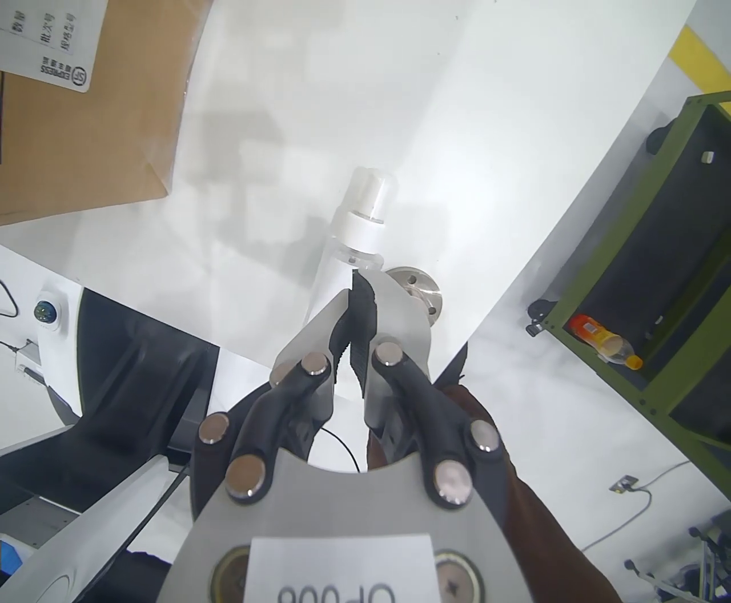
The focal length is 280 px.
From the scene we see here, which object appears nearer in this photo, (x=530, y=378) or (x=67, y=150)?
(x=67, y=150)

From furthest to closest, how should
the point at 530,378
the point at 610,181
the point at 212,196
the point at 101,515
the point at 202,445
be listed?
the point at 530,378, the point at 610,181, the point at 101,515, the point at 212,196, the point at 202,445

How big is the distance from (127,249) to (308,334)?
19.8cm

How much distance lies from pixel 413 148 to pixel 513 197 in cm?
7.5

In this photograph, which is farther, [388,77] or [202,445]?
[388,77]

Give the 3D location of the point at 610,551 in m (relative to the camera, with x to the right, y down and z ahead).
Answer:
(1.653, 1.619, 1.463)

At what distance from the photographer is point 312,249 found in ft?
0.661

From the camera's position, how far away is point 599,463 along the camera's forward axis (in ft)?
3.794

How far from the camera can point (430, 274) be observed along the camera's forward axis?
20.2 cm

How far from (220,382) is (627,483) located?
1951 mm

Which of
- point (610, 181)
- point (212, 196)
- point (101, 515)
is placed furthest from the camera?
point (610, 181)

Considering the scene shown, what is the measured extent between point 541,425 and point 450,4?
1.385 metres

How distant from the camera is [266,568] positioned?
0.045 m

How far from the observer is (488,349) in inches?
37.52

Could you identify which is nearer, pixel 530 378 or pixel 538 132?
pixel 538 132

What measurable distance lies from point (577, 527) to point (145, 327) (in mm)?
2243

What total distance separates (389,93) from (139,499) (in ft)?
2.364

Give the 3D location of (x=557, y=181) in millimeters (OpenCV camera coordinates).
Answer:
(138, -75, 171)

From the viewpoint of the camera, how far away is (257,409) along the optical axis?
0.241 ft

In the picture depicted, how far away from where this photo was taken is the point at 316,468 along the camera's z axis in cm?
6.0

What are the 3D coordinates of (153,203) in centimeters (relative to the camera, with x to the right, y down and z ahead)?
(-14.3, -6.6, 19.6)

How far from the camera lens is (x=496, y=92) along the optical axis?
0.154 m

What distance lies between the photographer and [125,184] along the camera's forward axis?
0.148 meters
